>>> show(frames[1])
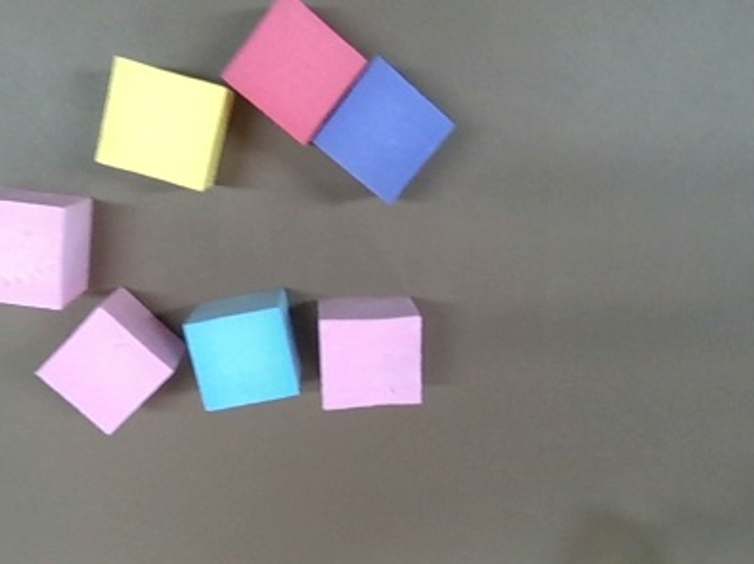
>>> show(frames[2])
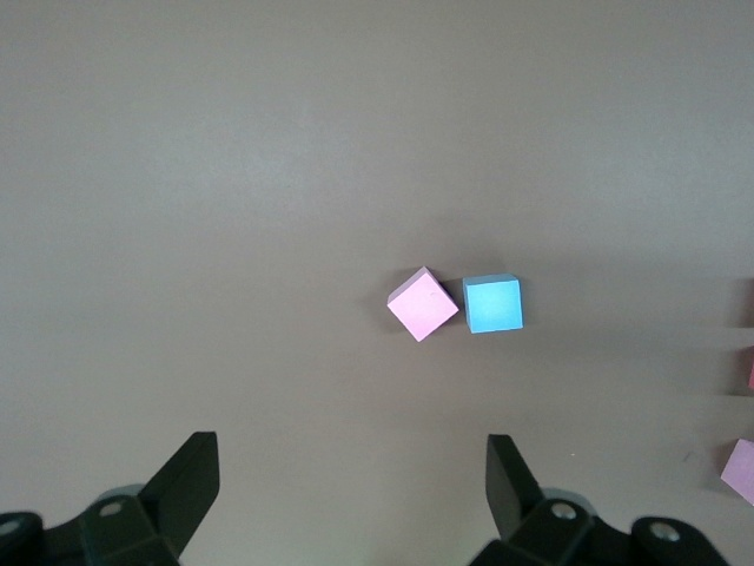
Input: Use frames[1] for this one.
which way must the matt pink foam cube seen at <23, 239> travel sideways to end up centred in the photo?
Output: right
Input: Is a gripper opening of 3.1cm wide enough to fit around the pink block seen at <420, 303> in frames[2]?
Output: no
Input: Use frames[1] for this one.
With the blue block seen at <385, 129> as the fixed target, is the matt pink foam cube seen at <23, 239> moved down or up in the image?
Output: up
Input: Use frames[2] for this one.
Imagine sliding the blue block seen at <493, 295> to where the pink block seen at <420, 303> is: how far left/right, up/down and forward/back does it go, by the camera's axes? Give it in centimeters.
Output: left by 8.6cm, down by 1.0cm, forward by 0.6cm
